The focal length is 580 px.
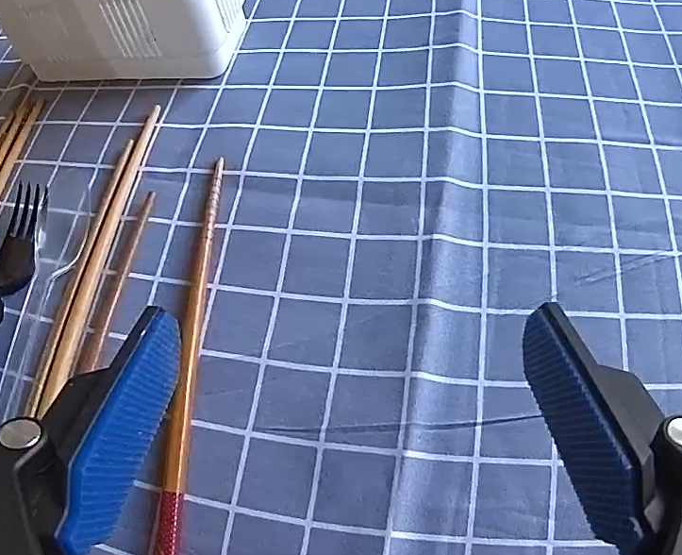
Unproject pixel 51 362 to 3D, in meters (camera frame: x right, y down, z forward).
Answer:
(-0.117, 0.039, 0.215)

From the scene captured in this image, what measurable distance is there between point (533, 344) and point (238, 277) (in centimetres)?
14.0

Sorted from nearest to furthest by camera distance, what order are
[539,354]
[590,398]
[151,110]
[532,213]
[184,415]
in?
[590,398] < [539,354] < [184,415] < [532,213] < [151,110]

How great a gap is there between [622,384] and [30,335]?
0.227 metres

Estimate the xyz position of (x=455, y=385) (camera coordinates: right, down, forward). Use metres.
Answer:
(0.039, 0.038, 0.196)

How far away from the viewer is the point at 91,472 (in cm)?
7.2

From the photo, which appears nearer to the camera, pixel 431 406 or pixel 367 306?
pixel 431 406

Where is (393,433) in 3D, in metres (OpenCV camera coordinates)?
(0.017, 0.053, 0.191)

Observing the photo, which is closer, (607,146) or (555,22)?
(607,146)

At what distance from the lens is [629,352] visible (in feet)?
0.624

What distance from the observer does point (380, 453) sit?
0.619 ft

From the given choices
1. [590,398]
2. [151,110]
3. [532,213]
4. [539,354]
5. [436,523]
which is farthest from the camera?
[151,110]

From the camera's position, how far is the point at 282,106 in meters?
0.267

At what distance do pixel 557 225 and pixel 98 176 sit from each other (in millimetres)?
211

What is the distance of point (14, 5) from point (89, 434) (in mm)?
274

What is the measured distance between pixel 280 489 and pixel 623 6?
0.296 metres

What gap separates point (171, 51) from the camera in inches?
10.47

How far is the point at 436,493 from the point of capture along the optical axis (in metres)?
0.180

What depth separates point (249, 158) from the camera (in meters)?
0.255

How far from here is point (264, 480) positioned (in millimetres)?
189

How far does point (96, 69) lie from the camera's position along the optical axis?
0.947ft

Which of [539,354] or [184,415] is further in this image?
[184,415]

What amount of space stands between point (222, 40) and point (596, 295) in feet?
0.687
